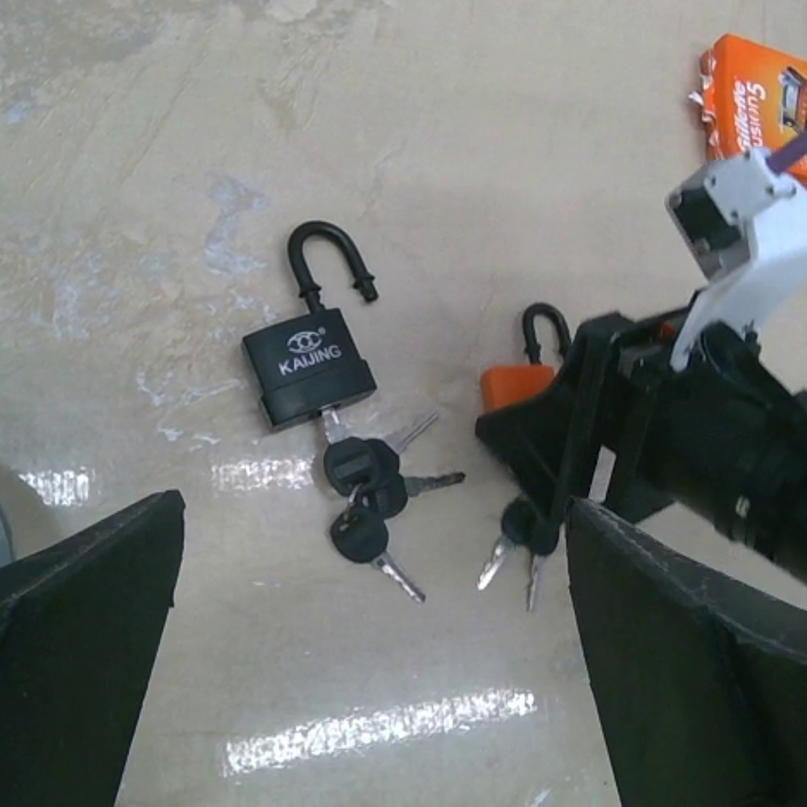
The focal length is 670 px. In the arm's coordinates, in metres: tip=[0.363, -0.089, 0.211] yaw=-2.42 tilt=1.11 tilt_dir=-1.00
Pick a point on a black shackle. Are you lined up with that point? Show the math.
Black shackle: at (312, 229)
Where the gripper would land if lowered vertically: (270, 541)
Offset right in the image ≈ 0.013 m
Offset up in the image ≈ 0.164 m
Image right, in the arm's axes = (cos(yaw), sin(yaw)) = (cos(-2.42), sin(-2.42)) = (-0.751, -0.661)
Image up, in the arm's axes = (-sin(yaw), cos(yaw)) = (0.661, -0.751)
Move = offset right * image right + offset up * image up = 0.013 * (-0.751, -0.661) + 0.164 * (0.661, -0.751) = (0.099, -0.132) m
Target = tip + move = (0.363, -0.089) + (0.099, -0.132) = (0.462, -0.221) m
Length of the move = sqrt(0.099^2 + (-0.132)^2) = 0.165 m
Lined up (within 0.02 m)? 0.165 >= 0.02, so no
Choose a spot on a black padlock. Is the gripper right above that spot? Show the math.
Black padlock: at (303, 358)
Where the gripper would land if lowered vertically: (270, 541)
Offset right in the image ≈ 0.009 m
Offset up in the image ≈ 0.086 m
Image right, in the arm's axes = (cos(yaw), sin(yaw)) = (cos(-2.42), sin(-2.42)) = (-0.751, -0.661)
Image up, in the arm's axes = (-sin(yaw), cos(yaw)) = (0.661, -0.751)
Move = offset right * image right + offset up * image up = 0.009 * (-0.751, -0.661) + 0.086 * (0.661, -0.751) = (0.050, -0.071) m
Target = tip + move = (0.363, -0.089) + (0.050, -0.071) = (0.413, -0.160) m
Length of the move = sqrt(0.050^2 + (-0.071)^2) = 0.087 m
Lined up (within 0.02 m)? 0.087 >= 0.02, so no
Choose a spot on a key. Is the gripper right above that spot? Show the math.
Key: at (360, 535)
Where the gripper would land if lowered vertically: (270, 541)
Offset right in the image ≈ 0.044 m
Offset up in the image ≈ 0.003 m
Image right, in the arm's axes = (cos(yaw), sin(yaw)) = (cos(-2.42), sin(-2.42)) = (-0.751, -0.661)
Image up, in the arm's axes = (-sin(yaw), cos(yaw)) = (0.661, -0.751)
Move = offset right * image right + offset up * image up = 0.044 * (-0.751, -0.661) + 0.003 * (0.661, -0.751) = (-0.031, -0.031) m
Target = tip + move = (0.363, -0.089) + (-0.031, -0.031) = (0.332, -0.120) m
Length of the move = sqrt((-0.031)^2 + (-0.031)^2) = 0.044 m
Lined up (within 0.02 m)? 0.044 >= 0.02, so no
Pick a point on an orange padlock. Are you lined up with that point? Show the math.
Orange padlock: at (506, 384)
Where the gripper would land if lowered vertically: (270, 541)
Offset right in the image ≈ 0.123 m
Offset up in the image ≈ 0.086 m
Image right, in the arm's axes = (cos(yaw), sin(yaw)) = (cos(-2.42), sin(-2.42)) = (-0.751, -0.661)
Image up, in the arm's axes = (-sin(yaw), cos(yaw)) = (0.661, -0.751)
Move = offset right * image right + offset up * image up = 0.123 * (-0.751, -0.661) + 0.086 * (0.661, -0.751) = (-0.036, -0.146) m
Target = tip + move = (0.363, -0.089) + (-0.036, -0.146) = (0.327, -0.235) m
Length of the move = sqrt((-0.036)^2 + (-0.146)^2) = 0.150 m
Lined up (within 0.02 m)? 0.150 >= 0.02, so no
